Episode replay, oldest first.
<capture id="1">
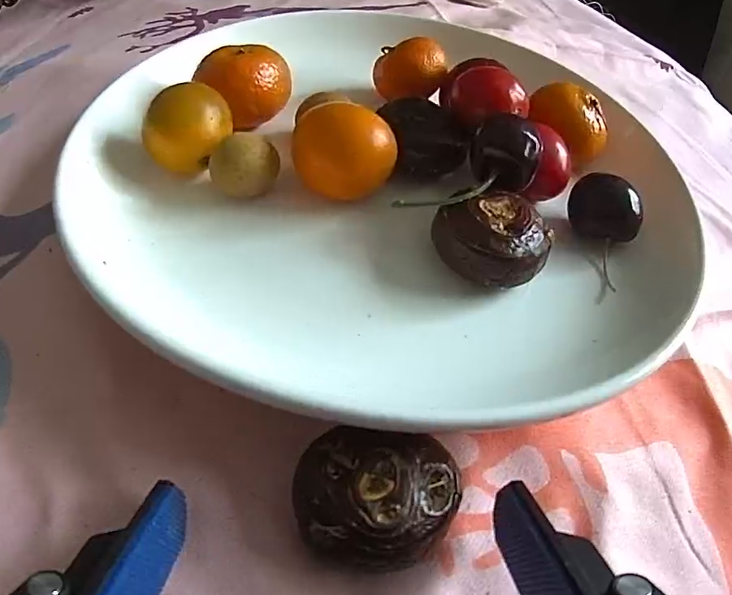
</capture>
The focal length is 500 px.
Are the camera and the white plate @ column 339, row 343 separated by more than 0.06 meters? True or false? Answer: True
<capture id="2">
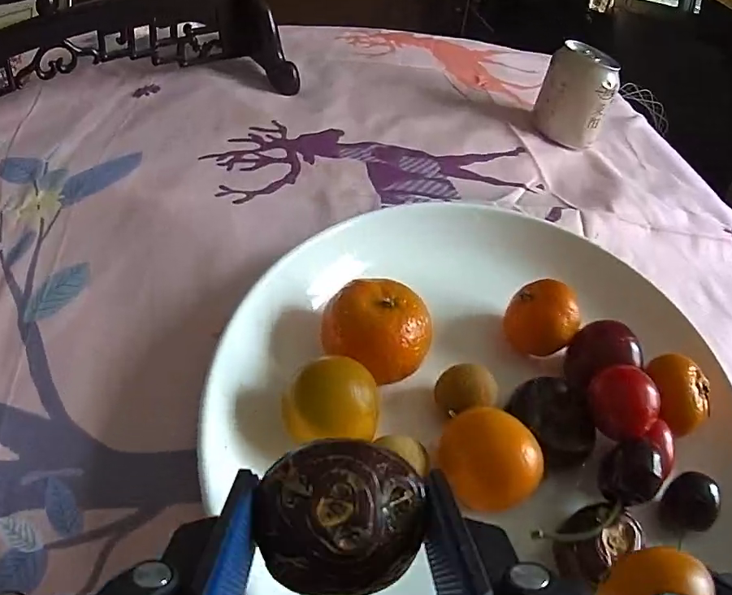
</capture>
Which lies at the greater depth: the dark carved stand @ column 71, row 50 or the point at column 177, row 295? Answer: dark carved stand @ column 71, row 50
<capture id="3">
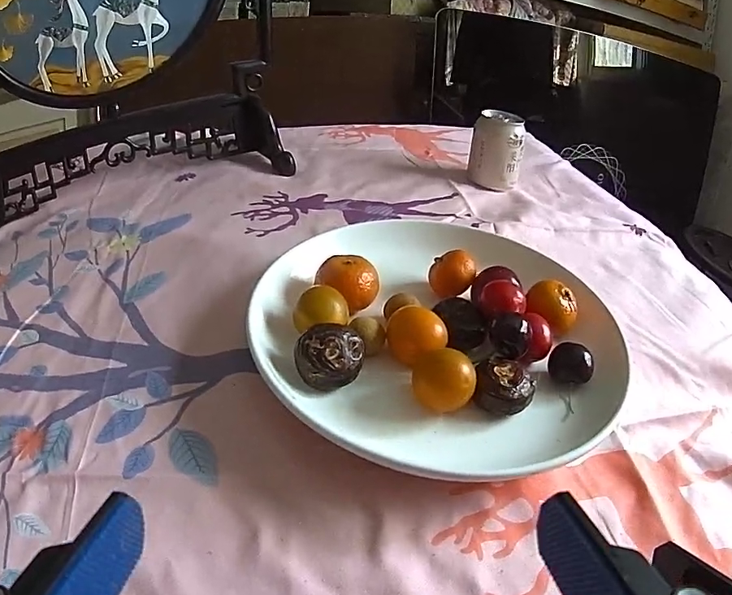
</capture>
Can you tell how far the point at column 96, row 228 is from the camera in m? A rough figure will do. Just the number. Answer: 0.45
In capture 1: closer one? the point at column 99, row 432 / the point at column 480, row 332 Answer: point at column 99, row 432
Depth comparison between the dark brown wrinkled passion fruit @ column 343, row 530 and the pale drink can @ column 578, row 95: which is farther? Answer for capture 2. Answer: pale drink can
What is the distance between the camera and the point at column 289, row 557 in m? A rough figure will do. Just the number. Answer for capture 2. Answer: 0.10
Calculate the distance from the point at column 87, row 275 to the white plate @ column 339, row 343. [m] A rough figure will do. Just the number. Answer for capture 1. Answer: 0.07
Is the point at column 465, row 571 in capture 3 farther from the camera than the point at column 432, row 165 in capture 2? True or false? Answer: False
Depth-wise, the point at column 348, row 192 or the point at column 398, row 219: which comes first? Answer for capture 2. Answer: point at column 398, row 219
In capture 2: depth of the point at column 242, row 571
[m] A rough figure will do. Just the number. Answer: 0.09
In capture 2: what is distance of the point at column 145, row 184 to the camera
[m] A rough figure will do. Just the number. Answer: 0.28
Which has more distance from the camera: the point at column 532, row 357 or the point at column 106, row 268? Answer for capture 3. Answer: point at column 106, row 268
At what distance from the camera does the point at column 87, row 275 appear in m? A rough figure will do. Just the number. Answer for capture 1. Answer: 0.12
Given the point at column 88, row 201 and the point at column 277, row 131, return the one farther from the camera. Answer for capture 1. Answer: point at column 277, row 131
